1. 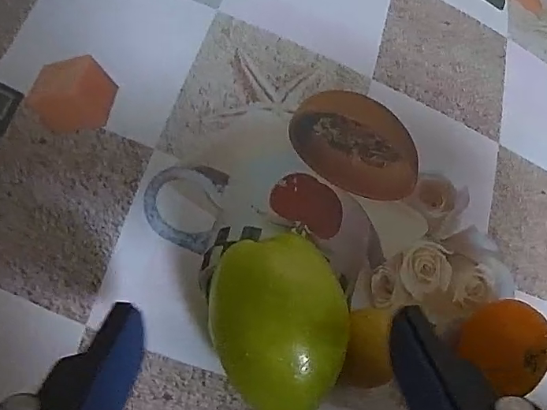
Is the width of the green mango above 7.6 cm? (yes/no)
No
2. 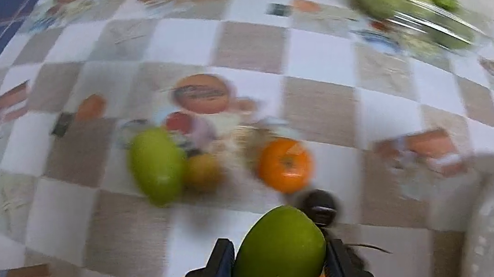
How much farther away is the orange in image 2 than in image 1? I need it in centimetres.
4.0 cm
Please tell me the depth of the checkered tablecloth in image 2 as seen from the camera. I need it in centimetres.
24.5 cm
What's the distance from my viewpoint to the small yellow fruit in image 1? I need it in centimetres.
13.6 cm
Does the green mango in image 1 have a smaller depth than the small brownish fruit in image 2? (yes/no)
Yes
